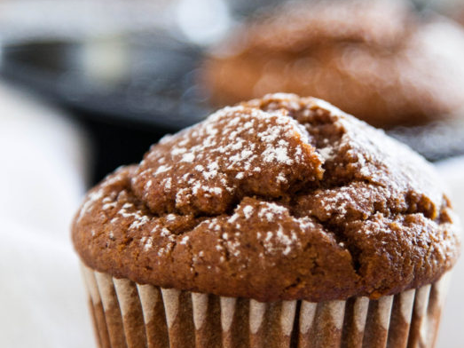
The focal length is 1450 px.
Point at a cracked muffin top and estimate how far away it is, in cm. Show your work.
Location: (272, 208)
Endpoints: (78, 213), (451, 208)
Size in pixels = sqrt((451 - 78)^2 + (213 - 208)^2) = 373 px
Actual size ≈ 7.0 cm
Distance = focal length * actual size / size in pixels = 1450 * 7.0 / 373 = 27.2 cm
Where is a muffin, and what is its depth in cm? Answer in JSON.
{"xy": [272, 280], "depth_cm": 26.1}
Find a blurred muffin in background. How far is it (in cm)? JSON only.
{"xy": [357, 59], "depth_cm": 40.9}
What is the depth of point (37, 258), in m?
0.330
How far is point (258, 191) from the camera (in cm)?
27.1
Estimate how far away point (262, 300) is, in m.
0.264
